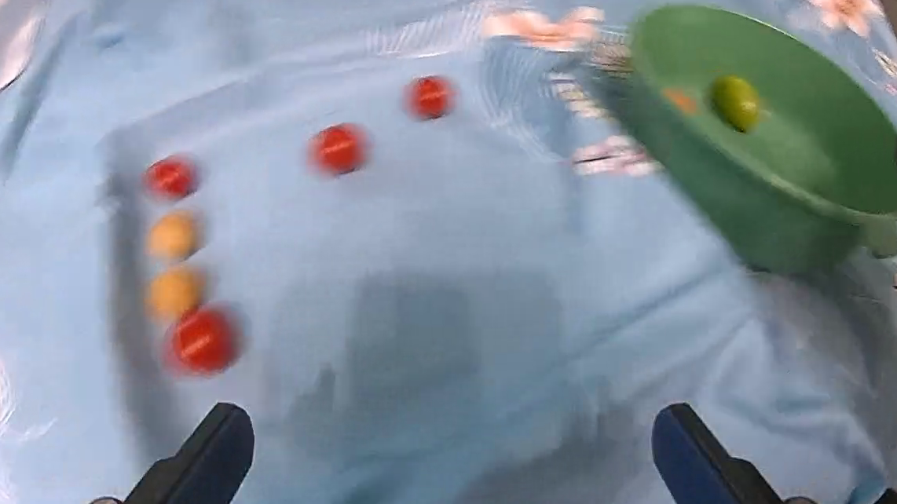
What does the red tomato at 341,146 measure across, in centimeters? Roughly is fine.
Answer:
It's about 3 centimeters across.
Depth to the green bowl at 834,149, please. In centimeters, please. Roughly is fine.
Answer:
27 centimeters, roughly.
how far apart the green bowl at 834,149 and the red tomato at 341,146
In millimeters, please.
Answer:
Close to 347 millimeters.
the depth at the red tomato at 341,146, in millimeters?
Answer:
Roughly 256 millimeters.
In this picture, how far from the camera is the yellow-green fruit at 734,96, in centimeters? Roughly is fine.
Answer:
Roughly 30 centimeters from the viewpoint.
